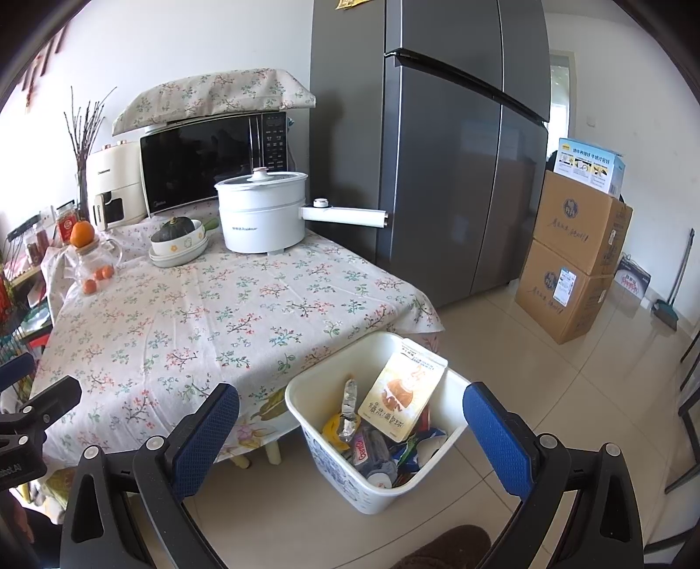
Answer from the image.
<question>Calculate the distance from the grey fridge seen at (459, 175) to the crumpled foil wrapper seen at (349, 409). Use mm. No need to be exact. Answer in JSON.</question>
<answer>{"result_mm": 663}</answer>
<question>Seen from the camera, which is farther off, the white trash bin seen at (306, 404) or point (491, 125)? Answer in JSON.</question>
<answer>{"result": "point (491, 125)"}</answer>
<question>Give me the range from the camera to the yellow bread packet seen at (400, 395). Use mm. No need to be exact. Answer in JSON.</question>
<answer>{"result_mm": 406}</answer>
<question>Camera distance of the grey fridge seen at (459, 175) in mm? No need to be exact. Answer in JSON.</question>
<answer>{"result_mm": 652}</answer>
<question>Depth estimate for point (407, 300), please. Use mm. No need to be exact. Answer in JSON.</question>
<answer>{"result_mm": 465}</answer>
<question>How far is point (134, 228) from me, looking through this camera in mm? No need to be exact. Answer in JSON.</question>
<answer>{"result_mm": 604}</answer>
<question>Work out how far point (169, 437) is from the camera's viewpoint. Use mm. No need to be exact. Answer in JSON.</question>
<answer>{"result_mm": 67}</answer>
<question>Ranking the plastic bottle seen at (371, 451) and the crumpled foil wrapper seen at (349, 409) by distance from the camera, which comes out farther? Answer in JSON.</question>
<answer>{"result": "crumpled foil wrapper"}</answer>
